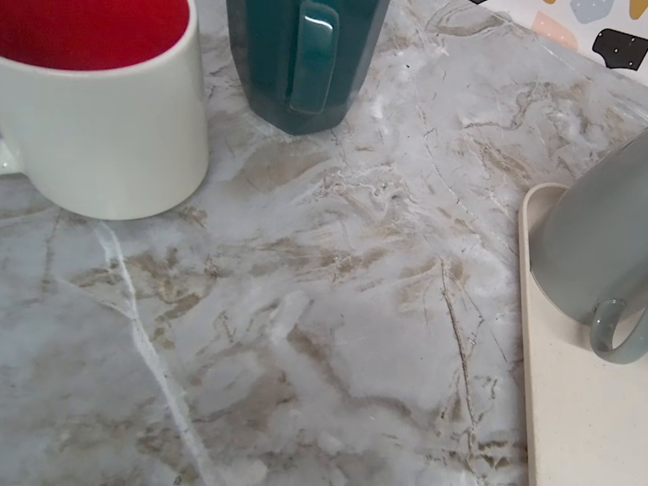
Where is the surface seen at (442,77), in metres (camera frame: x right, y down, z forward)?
(0.095, -0.120, 0.339)

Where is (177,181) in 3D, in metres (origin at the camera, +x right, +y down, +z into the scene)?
(-0.067, -0.026, 0.220)

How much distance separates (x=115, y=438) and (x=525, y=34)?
1.414 ft

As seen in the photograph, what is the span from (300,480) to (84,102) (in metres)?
0.156

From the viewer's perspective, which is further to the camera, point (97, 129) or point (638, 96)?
point (638, 96)

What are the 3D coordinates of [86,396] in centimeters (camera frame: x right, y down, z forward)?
(-9.4, 5.9, 18.5)

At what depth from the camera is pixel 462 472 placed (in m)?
0.184

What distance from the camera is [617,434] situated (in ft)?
0.657

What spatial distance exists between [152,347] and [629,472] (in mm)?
243

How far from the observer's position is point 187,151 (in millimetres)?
215

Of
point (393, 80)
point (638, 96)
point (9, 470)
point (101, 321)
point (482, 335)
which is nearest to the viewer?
point (9, 470)

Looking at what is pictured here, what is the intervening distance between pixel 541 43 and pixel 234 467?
0.417 meters

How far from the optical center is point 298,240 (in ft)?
0.783

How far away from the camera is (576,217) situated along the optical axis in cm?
21.6

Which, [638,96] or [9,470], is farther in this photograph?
[638,96]

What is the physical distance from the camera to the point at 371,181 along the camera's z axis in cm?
27.0

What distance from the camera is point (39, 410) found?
0.592 ft

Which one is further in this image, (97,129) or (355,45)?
(355,45)

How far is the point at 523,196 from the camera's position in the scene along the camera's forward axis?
0.937ft

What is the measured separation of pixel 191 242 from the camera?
0.228 m

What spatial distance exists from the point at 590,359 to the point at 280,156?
21.4cm

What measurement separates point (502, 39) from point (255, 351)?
0.342 m

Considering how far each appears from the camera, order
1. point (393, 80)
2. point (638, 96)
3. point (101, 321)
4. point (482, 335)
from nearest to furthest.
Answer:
1. point (101, 321)
2. point (482, 335)
3. point (393, 80)
4. point (638, 96)
